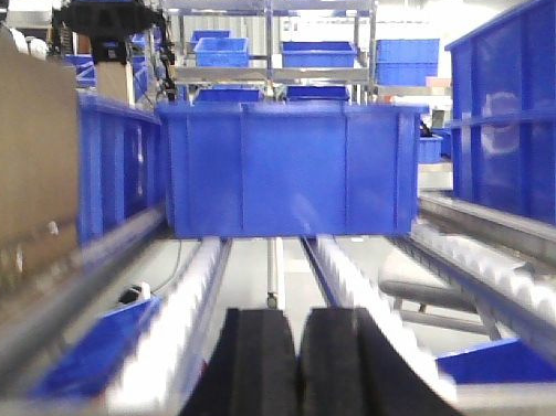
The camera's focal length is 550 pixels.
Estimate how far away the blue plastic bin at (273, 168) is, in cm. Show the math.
Real size ≈ 32.2 cm
Opposite edges: (169, 170), (415, 167)
Apparent size = √((415 - 169)² + (170 - 167)²) = 246 px
Depth = focal length × real size / apparent size = 550 × 32.2 / 246 = 72.0 cm
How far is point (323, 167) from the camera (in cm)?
71.2
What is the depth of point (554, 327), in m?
0.39
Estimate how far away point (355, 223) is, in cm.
73.1
